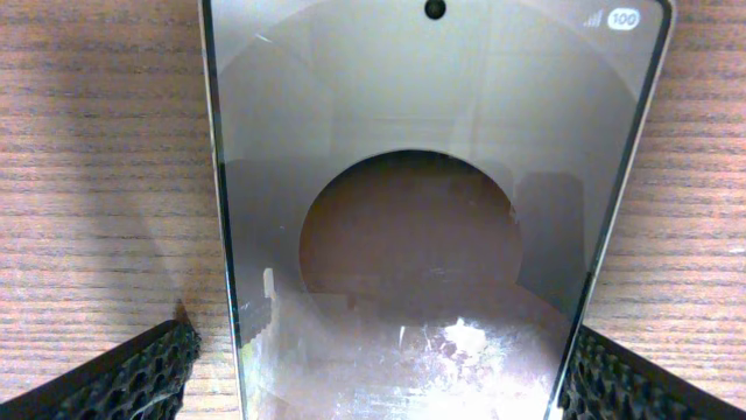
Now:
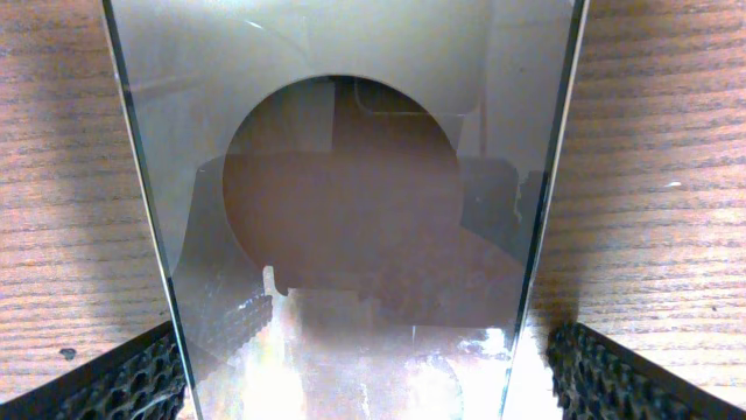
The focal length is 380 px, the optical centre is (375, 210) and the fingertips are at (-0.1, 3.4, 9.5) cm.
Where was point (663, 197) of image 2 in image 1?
[726, 261]
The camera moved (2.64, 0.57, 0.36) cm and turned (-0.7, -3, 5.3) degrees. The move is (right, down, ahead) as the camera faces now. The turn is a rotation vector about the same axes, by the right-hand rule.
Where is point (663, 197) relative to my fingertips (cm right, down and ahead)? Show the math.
Same point in image 1: (726, 261)
Lens distortion: small
Corrected for the turn = (726, 261) rotated by (0.7, 3, -5.3) degrees = (768, 224)
Parallax in x = 768 - 663 = 105 px
Pixels from centre = 768 - 375 = 393 px
Depth = (focal length × move right - pixels from centre × move ahead) / parallax = (380 × 2.64 - 393 × 0.36) / 105 = (1003.2 - 141.48) / 105 = 861.72 / 105 = 8.2 cm
Right of the camera = (x - centre x) × depth / focal length = (663 - 375) × 8.2 / 380 = 6.2 cm
Down from the camera = (y - centre y) × depth / focal length = (197 - 210) × 8.2 / 380 = -0.3 cm
Offset = (right, down, depth) - fingertips = (6.2, -0.3, 8.2) - (-0.1, 3.4, 9.5) = (6.3, -3.7, -1.3) cm
Between the fingers? no
